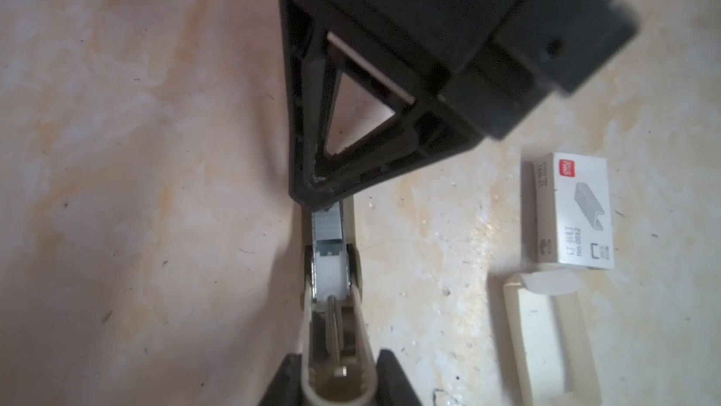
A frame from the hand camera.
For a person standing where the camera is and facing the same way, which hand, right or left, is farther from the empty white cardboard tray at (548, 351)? left
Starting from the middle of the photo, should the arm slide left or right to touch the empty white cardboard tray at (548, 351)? right
